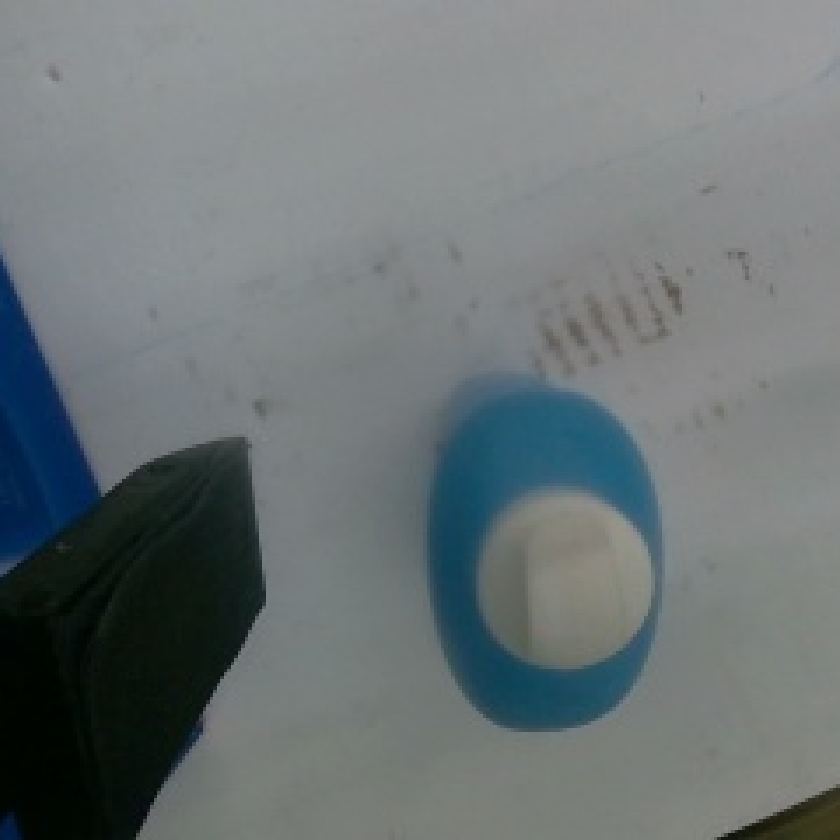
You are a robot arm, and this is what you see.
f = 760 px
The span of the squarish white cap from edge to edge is 3.3 cm.
